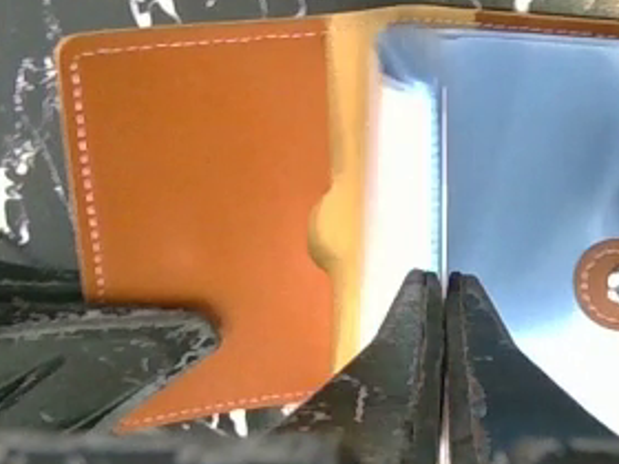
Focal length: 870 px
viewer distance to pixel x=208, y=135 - 19 centimetres
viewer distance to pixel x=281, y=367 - 23 centimetres
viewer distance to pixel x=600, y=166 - 18 centimetres
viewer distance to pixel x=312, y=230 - 21 centimetres
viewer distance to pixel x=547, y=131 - 18 centimetres
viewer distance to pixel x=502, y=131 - 18 centimetres
